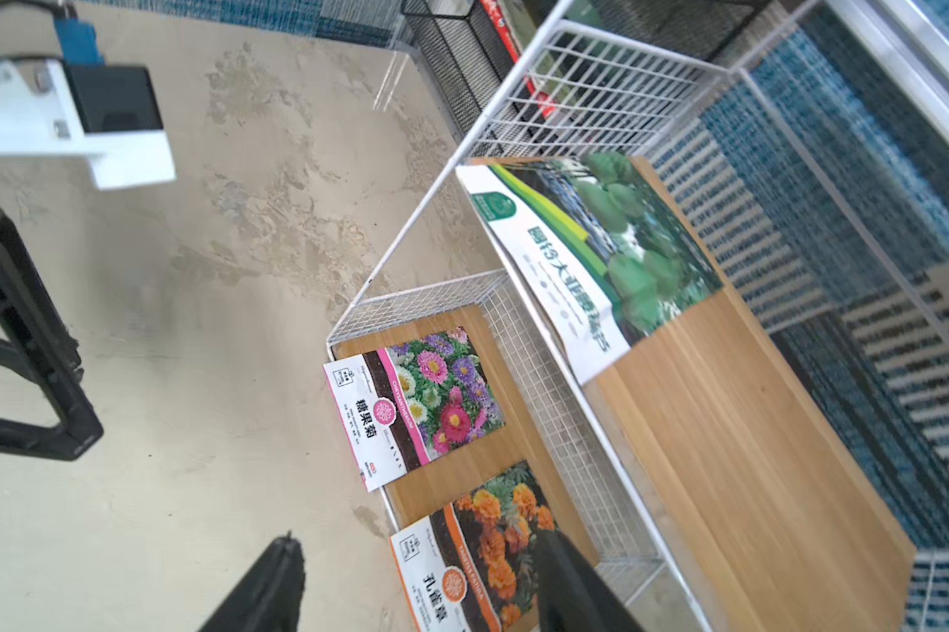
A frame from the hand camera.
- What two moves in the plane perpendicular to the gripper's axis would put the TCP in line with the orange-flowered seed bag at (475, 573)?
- 48 mm to the right and 270 mm down
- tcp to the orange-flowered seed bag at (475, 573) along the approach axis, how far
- roughly 182 mm
